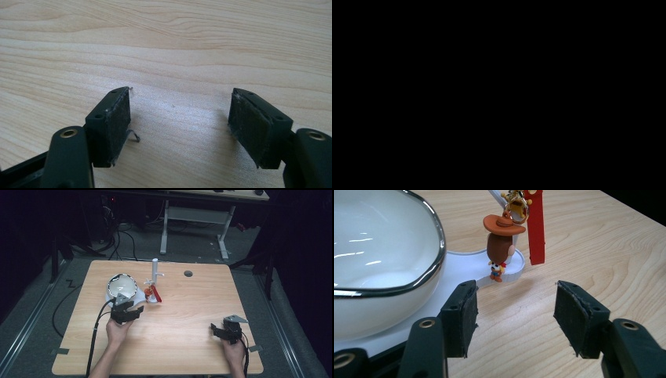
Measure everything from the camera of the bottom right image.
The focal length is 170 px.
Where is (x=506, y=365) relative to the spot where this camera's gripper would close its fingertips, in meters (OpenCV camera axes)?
(-0.004, 0.068, 0.044)

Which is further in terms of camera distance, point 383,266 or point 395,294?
point 383,266

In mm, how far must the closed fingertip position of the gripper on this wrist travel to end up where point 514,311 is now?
85

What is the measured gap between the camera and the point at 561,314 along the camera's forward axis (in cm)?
9.8

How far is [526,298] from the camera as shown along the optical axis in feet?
0.69

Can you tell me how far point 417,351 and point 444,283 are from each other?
14.2 cm

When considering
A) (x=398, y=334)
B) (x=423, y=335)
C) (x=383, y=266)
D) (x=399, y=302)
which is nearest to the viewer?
(x=423, y=335)

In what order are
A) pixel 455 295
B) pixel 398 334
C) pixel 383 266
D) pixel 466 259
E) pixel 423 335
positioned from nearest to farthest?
pixel 423 335, pixel 455 295, pixel 398 334, pixel 383 266, pixel 466 259

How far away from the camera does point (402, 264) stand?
7.23 inches

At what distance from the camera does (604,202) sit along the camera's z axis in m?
0.45

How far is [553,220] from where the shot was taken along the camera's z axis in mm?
343

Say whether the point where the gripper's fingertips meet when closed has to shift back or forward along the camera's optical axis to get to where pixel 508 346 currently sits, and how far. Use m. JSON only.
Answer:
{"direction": "forward", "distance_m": 0.056}

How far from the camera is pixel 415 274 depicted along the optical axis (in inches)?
7.17

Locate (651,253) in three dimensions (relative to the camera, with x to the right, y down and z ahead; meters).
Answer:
(0.286, -0.059, 0.321)

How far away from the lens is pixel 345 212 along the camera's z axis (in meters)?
0.15

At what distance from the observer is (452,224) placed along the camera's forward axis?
0.922ft

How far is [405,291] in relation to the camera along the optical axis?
0.11 meters

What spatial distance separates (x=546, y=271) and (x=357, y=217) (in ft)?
0.73

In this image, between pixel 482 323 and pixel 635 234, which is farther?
pixel 635 234

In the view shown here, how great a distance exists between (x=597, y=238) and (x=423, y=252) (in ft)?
1.02

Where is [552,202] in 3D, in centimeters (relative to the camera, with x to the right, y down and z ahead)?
(12.4, -19.3, 39.7)

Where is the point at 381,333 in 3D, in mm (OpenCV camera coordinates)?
(-103, 43, 147)

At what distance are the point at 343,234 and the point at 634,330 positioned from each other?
8.72 inches

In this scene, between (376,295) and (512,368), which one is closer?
(376,295)

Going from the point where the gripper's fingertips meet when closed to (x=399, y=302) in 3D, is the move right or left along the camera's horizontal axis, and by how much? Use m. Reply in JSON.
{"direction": "left", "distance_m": 0.074}

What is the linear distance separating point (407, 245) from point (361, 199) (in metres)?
0.05

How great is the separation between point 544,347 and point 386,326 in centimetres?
14.2
